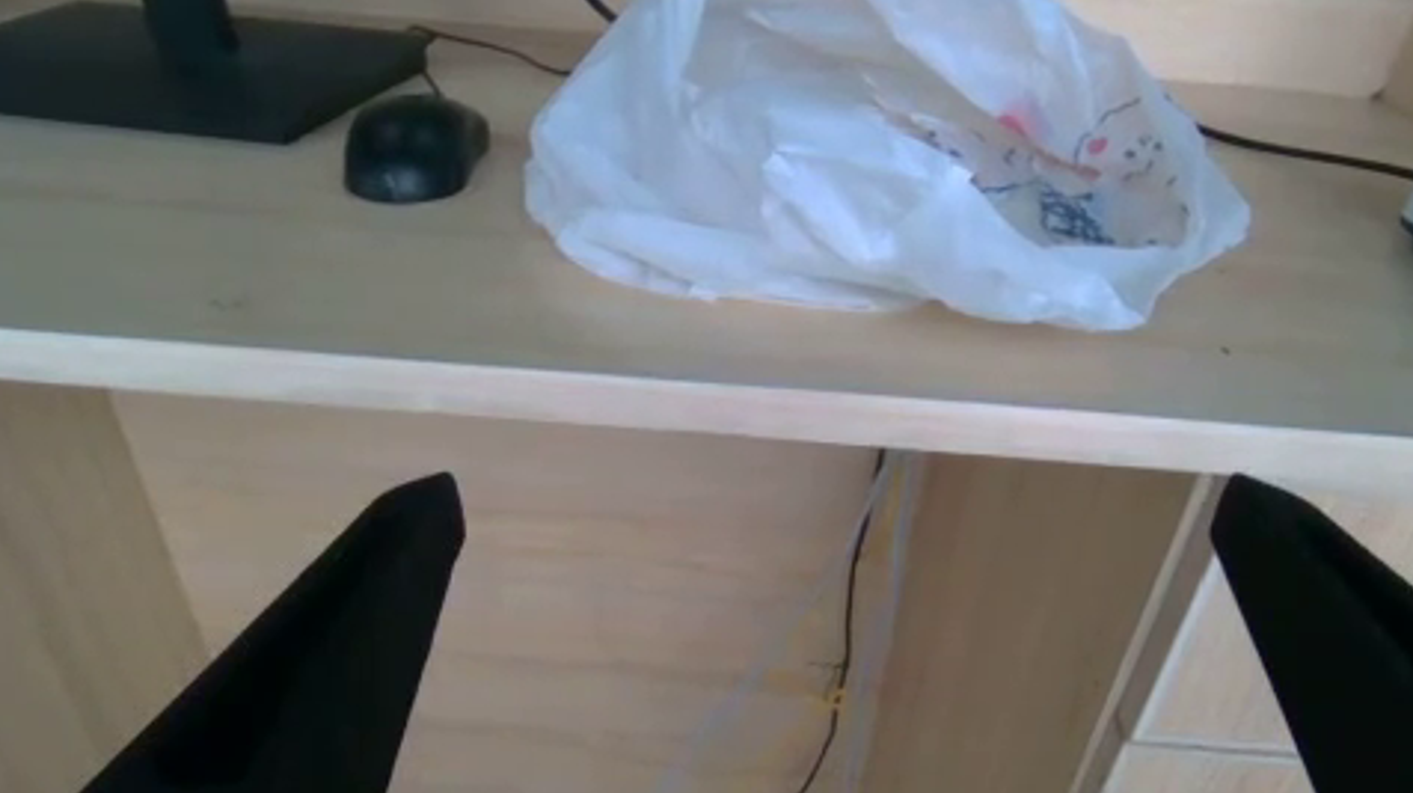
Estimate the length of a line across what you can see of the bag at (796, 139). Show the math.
Actual span ≈ 27.2 cm
Endpoints: (539, 119), (1220, 172)
Apparent span = √((1220 − 539)² + (172 − 119)²) = 683 px
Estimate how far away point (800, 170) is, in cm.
28.4
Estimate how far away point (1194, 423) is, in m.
0.29
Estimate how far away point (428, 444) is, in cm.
85.7
